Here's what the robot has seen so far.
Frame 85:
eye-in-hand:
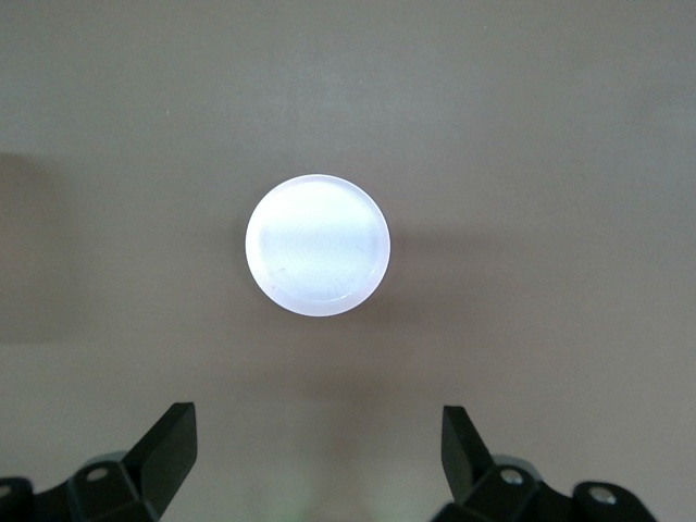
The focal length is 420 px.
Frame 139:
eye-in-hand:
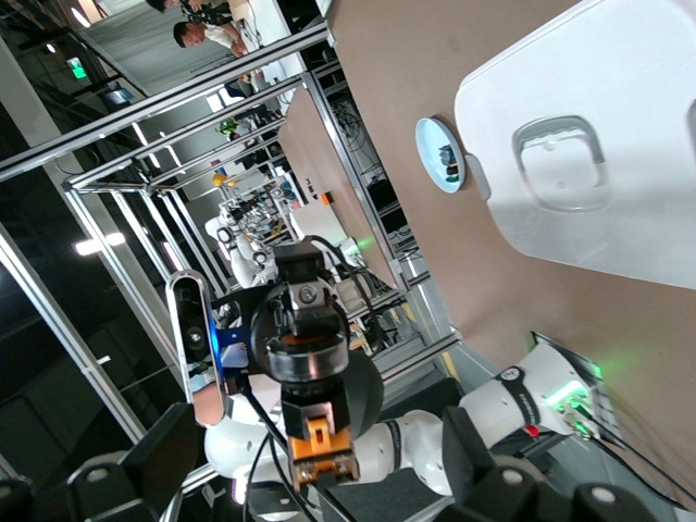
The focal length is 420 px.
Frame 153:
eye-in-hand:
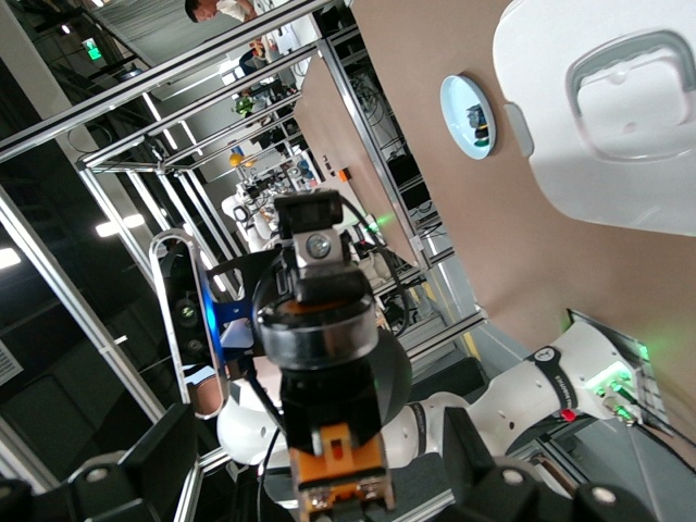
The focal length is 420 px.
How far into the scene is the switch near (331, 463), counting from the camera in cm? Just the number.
14.7
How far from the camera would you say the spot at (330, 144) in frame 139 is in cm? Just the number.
222.8
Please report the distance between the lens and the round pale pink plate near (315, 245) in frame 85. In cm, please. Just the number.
55.4
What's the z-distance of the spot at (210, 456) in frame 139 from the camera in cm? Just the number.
64.0
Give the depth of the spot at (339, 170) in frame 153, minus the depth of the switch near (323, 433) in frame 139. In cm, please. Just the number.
299.2
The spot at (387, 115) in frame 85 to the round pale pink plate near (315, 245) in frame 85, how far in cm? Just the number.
18.6
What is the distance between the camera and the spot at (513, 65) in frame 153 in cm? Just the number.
43.5
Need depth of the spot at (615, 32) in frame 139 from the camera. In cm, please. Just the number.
28.9
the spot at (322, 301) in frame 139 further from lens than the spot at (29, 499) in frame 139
Yes
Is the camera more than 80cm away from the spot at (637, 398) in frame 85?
No
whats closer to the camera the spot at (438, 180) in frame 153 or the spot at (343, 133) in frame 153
spot at (438, 180) in frame 153
